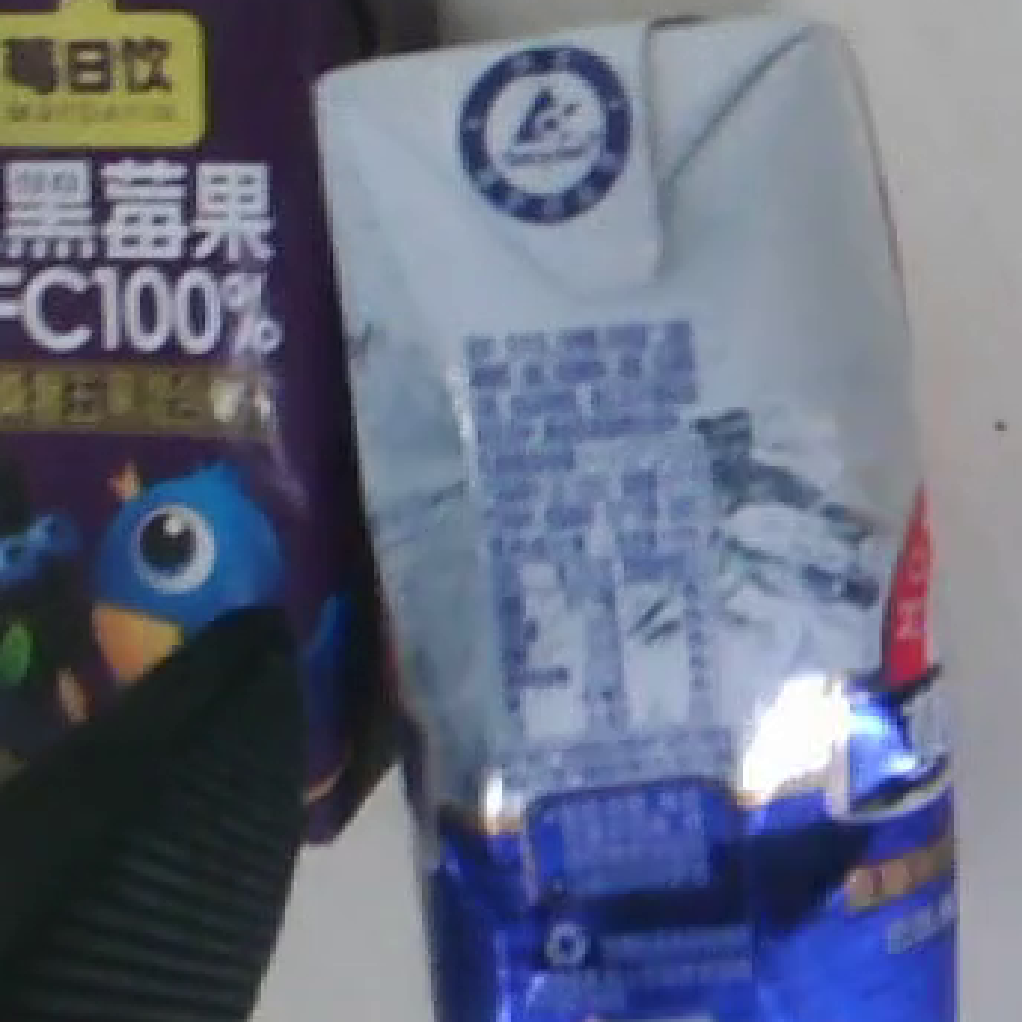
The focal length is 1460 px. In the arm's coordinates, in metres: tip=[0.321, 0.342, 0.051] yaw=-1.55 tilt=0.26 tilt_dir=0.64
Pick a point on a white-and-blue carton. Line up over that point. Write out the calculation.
White-and-blue carton: at (640, 565)
Spot straight below the gripper: (704, 694)
Offset right in the picture ≈ -0.006 m
Offset up in the picture ≈ 0.011 m
Picture right, in the arm's axes = (cos(yaw), sin(yaw)) = (cos(-1.55), sin(-1.55)) = (0.021, -1.000)
Picture up, in the arm's axes = (-sin(yaw), cos(yaw)) = (1.000, 0.021)
Move = offset right · picture right + offset up · picture up = -0.006 · (0.021, -1.000) + 0.011 · (1.000, 0.021) = (0.011, 0.006) m
Goal = tip + move = (0.321, 0.342) + (0.011, 0.006) = (0.332, 0.348) m
Length of the move = √(0.011² + 0.006²) = 0.013 m
Lined up before the move (within 0.02 m)? 0.013 < 0.02, so yes
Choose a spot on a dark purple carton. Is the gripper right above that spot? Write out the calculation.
Dark purple carton: at (75, 355)
Spot straight below the gripper: (704, 694)
Offset right in the picture ≈ -0.065 m
Offset up in the picture ≈ 0.023 m
Picture right, in the arm's axes = (cos(yaw), sin(yaw)) = (cos(-1.55), sin(-1.55)) = (0.021, -1.000)
Picture up, in the arm's axes = (-sin(yaw), cos(yaw)) = (1.000, 0.021)
Move = offset right · picture right + offset up · picture up = -0.065 · (0.021, -1.000) + 0.023 · (1.000, 0.021) = (0.022, 0.065) m
Goal = tip + move = (0.321, 0.342) + (0.022, 0.065) = (0.343, 0.407) m
Length of the move = √(0.022² + 0.065²) = 0.069 m
Lined up (within 0.02 m)? 0.069 ≥ 0.02, so no
